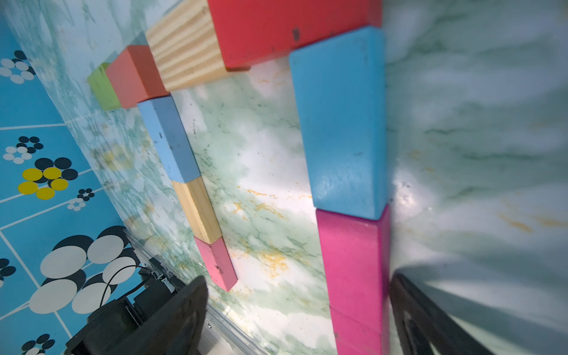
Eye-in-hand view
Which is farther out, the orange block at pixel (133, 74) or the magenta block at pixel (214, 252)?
the magenta block
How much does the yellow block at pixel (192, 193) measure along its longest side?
That's around 5.4 cm.
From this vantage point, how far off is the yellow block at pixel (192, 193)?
About 15.6 cm from the camera.
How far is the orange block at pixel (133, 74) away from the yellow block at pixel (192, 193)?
Looks like 8.3 cm.
